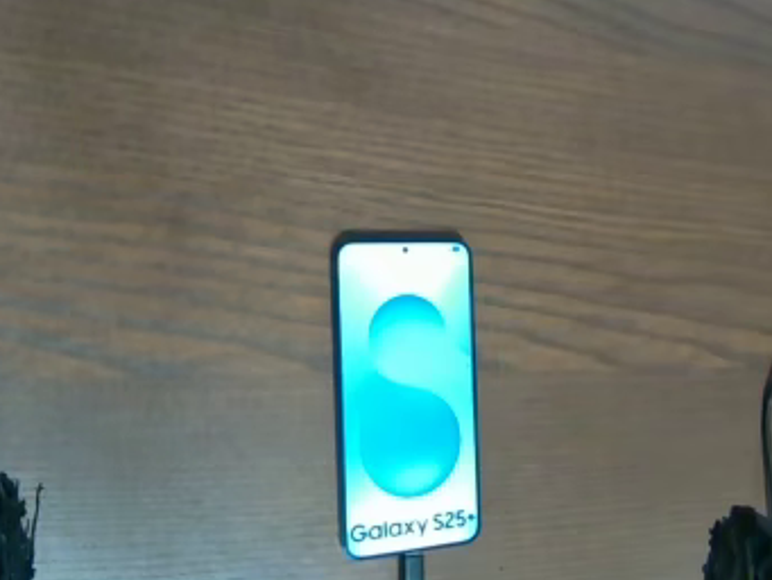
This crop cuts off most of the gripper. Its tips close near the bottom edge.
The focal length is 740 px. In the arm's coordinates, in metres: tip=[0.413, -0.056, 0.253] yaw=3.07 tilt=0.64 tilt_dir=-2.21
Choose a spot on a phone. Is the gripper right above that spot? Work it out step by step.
Phone: pixel (401, 302)
Where the gripper would land: (149, 405)
Offset right in the picture ~ 0.120 m
Offset up in the picture ~ 0.051 m
Picture right, in the arm's axes = (cos(yaw), sin(yaw)) = (cos(3.07), sin(3.07)) = (-0.997, 0.072)
Picture up, in the arm's axes = (-sin(yaw), cos(yaw)) = (-0.072, -0.997)
Move = offset right * picture right + offset up * picture up = 0.120 * (-0.997, 0.072) + 0.051 * (-0.072, -0.997) = (-0.123, -0.042) m
Goal = tip + move = (0.413, -0.056) + (-0.123, -0.042) = (0.290, -0.098) m
Length of the move = sqrt((-0.123)**2 + (-0.042)**2) = 0.130 m
Lined up (within 0.02 m)? 0.130 >= 0.02, so no
